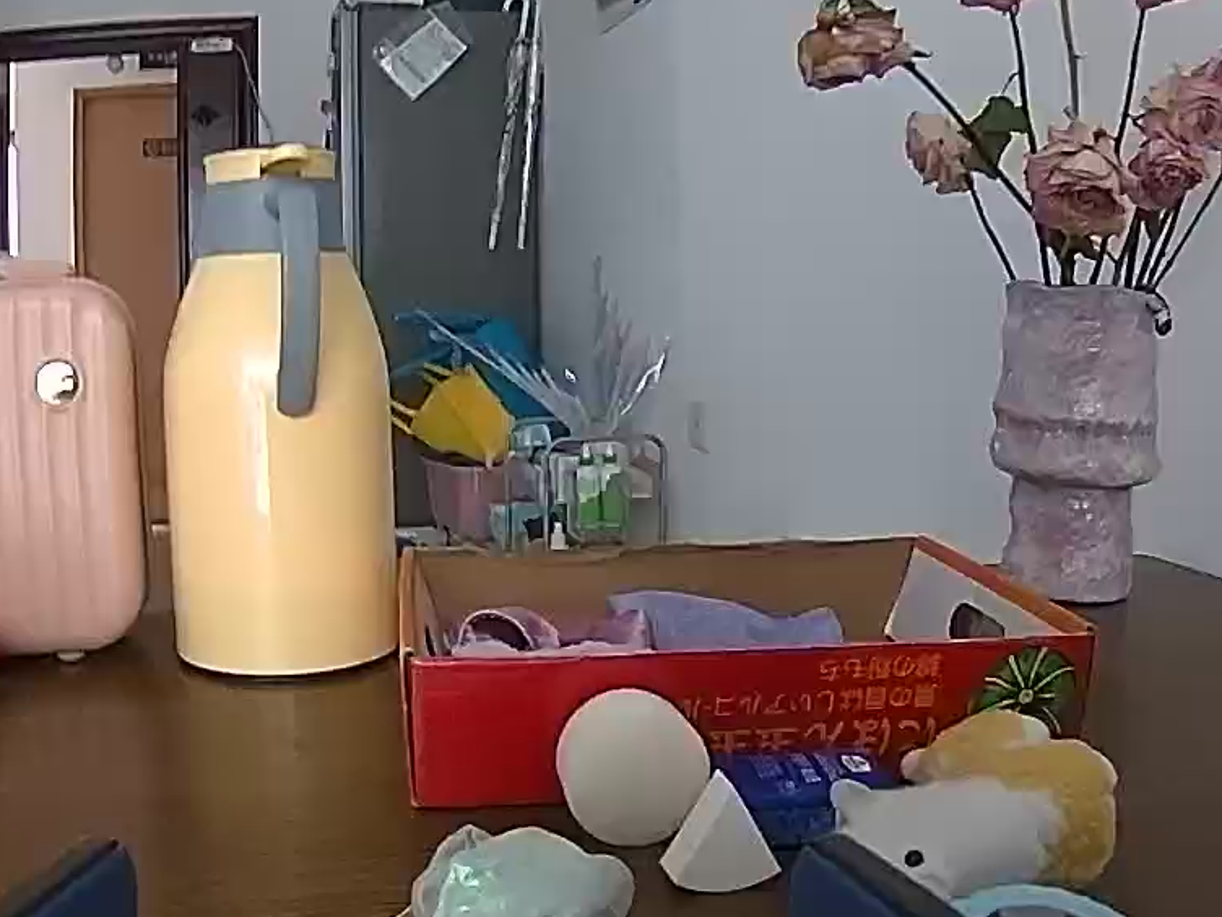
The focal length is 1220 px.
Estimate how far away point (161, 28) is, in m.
4.593
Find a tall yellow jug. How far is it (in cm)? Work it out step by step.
Position in the image: (281, 452)
Edges: (166, 415), (387, 407)
Span in the image = sqrt((387 - 166)^2 + (415 - 407)^2) = 221 px
Real span ≈ 13.2 cm
Depth = focal length * real span / span in the image = 1220 * 13.2 / 221 = 72.9 cm
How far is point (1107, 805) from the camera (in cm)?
41.1
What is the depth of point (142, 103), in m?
4.920
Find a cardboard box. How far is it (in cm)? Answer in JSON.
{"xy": [914, 591], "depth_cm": 73.6}
